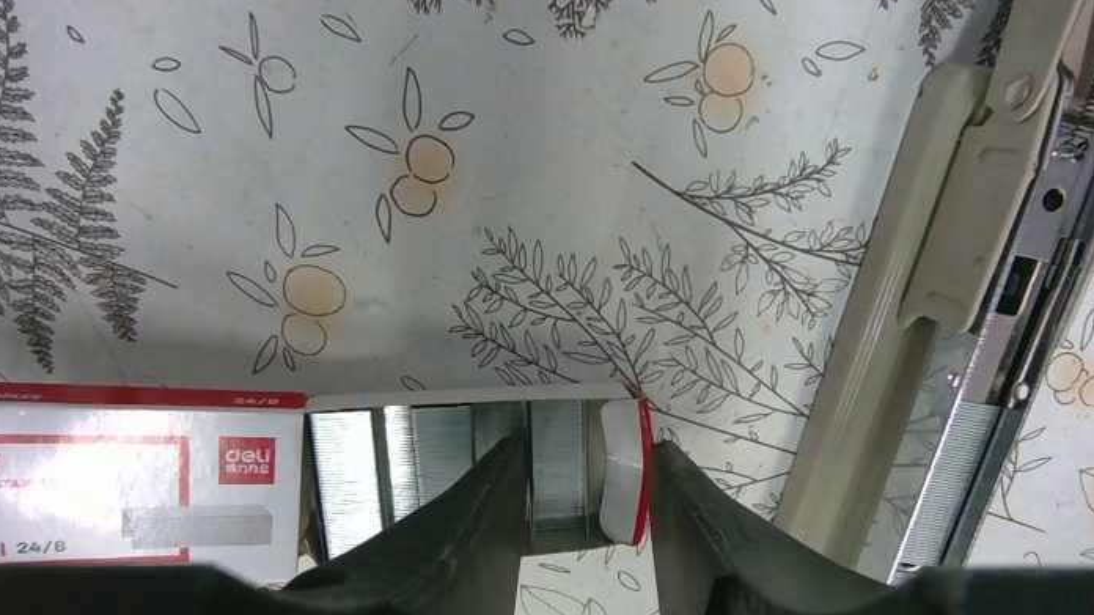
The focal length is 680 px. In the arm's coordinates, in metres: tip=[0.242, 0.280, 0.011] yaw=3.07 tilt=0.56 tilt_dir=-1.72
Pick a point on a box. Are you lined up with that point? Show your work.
Box: at (71, 474)
Going straight down, the gripper lands at: (585, 452)
Error right in the image ≈ -0.097 m
Error up in the image ≈ 0.008 m (as if seen from straight overhead; perspective puts the point's pixel below the landing spot)
Image right, in the arm's axes = (cos(yaw), sin(yaw)) = (cos(3.07), sin(3.07)) = (-0.997, 0.072)
Image up, in the arm's axes = (-sin(yaw), cos(yaw)) = (-0.072, -0.997)
Move = error right · image right + error up · image up = -0.097 · (-0.997, 0.072) + 0.008 · (-0.072, -0.997) = (0.096, -0.015) m
Goal = tip + move = (0.242, 0.280) + (0.096, -0.015) = (0.338, 0.265) m
Distance to move = √(0.096² + (-0.015)²) = 0.097 m
Lined up (within 0.02 m)? 0.097 ≥ 0.02, so no
